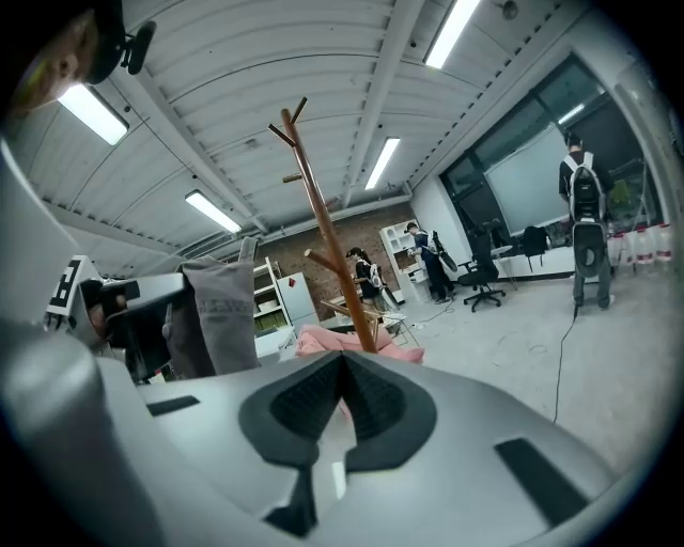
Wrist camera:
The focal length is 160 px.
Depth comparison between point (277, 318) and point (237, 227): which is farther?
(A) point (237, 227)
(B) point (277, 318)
B

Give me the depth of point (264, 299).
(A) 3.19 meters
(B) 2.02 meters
A

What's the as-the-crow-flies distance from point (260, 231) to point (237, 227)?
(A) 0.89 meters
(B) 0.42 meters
A

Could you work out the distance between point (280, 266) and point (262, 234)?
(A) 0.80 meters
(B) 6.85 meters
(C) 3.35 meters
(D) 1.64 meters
A

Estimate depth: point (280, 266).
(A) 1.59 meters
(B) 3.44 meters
B

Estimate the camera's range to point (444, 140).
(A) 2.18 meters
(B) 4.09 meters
A

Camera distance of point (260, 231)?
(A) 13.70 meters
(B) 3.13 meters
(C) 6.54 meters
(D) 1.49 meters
B

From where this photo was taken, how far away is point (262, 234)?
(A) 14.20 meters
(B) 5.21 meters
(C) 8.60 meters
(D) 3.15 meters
D

